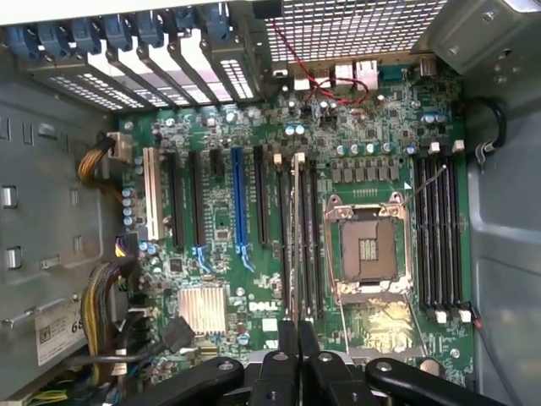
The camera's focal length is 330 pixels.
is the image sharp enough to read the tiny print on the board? Not really, the image is soft and the fine print is too blurry to read.
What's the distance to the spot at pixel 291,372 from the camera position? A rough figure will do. 9 cm
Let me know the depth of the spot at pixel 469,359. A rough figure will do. 30 cm
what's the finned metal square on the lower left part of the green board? a heatsink
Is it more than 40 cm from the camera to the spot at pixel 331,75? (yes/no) no
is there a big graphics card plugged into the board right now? No, there's no graphics card plugged in.
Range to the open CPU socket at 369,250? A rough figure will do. 31 cm
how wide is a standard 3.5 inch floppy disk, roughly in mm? about 90 mm
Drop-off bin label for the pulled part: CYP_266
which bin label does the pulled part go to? CYP_266
